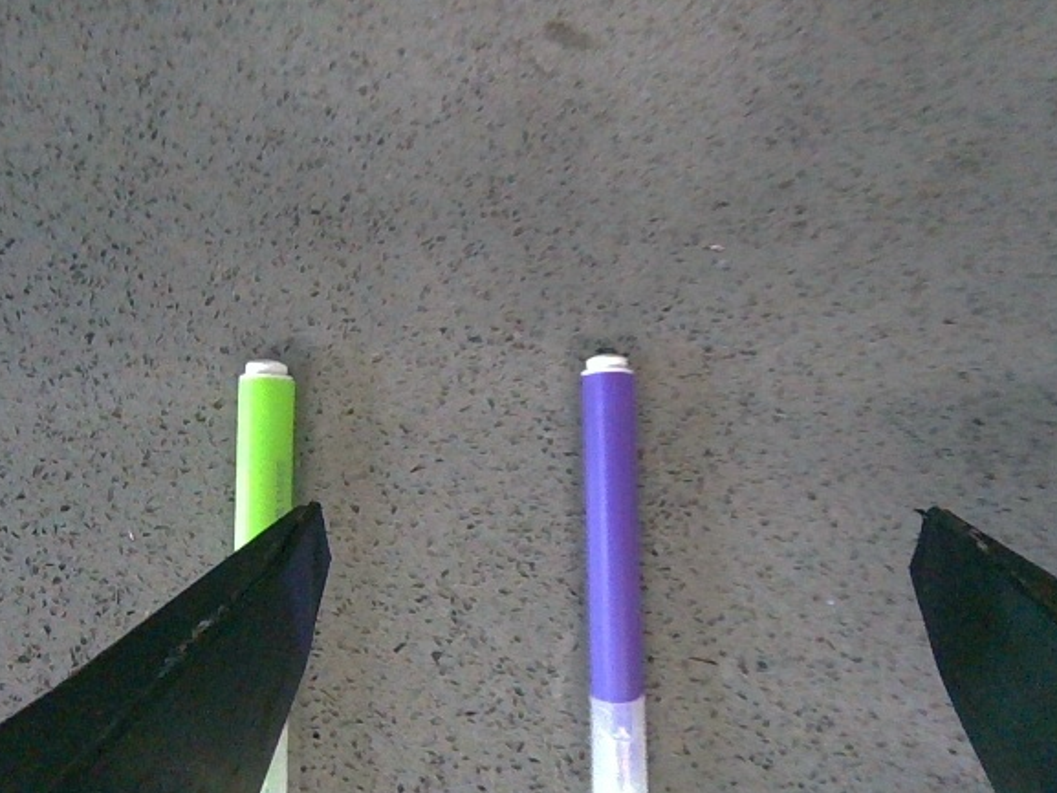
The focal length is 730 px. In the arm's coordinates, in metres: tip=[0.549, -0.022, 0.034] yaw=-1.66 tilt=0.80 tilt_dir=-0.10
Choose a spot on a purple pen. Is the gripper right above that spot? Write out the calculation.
Purple pen: pixel (610, 557)
Going straight down, the gripper lands at: (567, 561)
Gap right in the image ≈ 0.012 m
Gap up in the image ≈ 0.001 m
Image right, in the arm's axes = (cos(yaw), sin(yaw)) = (cos(-1.66), sin(-1.66)) = (-0.089, -0.996)
Image up, in the arm's axes = (-sin(yaw), cos(yaw)) = (0.996, -0.089)
Move = gap right × image right + gap up × image up = 0.012 × (-0.089, -0.996) + 0.001 × (0.996, -0.089) = (0.000, -0.012) m
New position = tip + move = (0.549, -0.022) + (0.000, -0.012) = (0.549, -0.034) m
Length of the move = √(0.000² + (-0.012)²) = 0.012 m
Lined up (within 0.02 m)? 0.012 < 0.02, so yes
